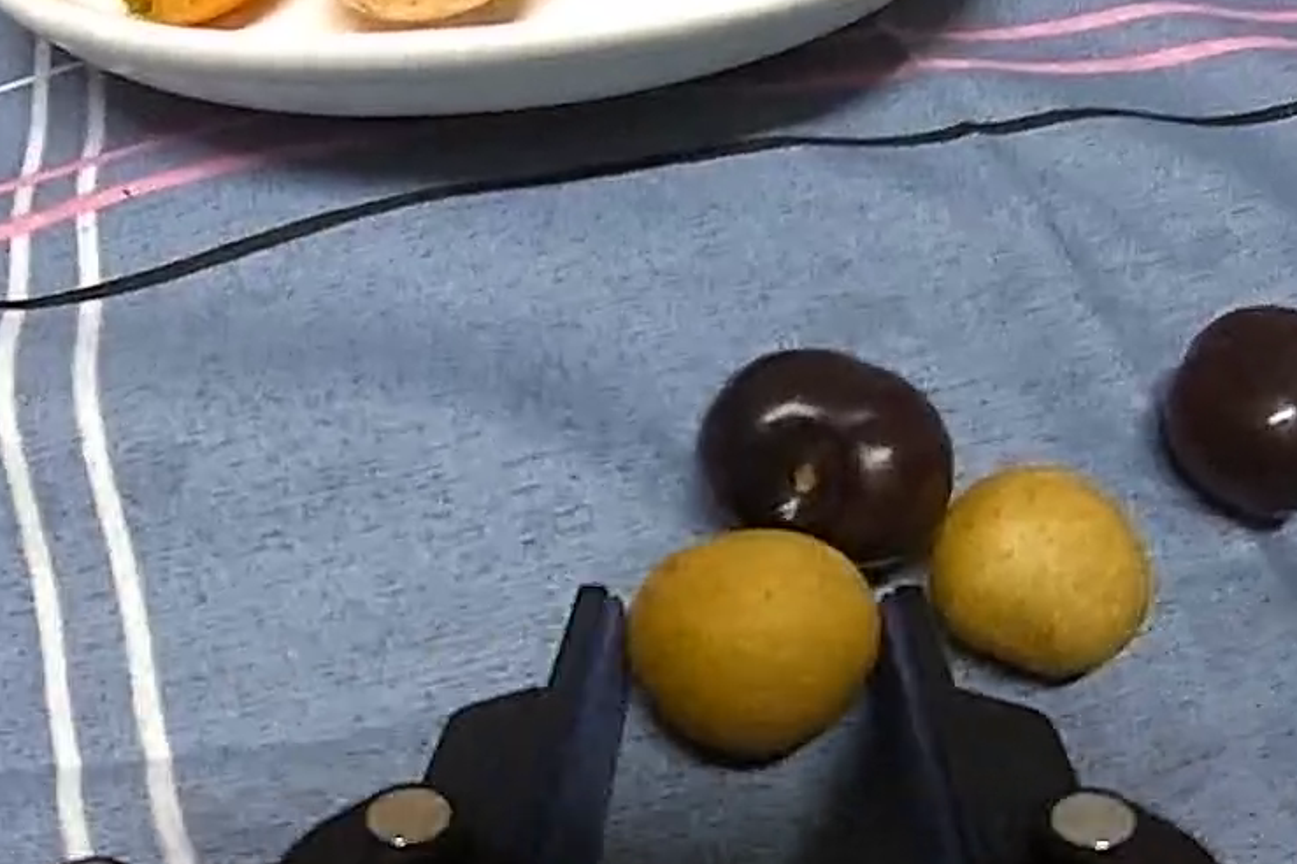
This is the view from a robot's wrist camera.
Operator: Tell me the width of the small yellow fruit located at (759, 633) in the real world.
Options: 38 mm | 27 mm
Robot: 27 mm
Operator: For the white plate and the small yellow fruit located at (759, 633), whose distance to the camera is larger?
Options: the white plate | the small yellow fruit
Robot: the white plate
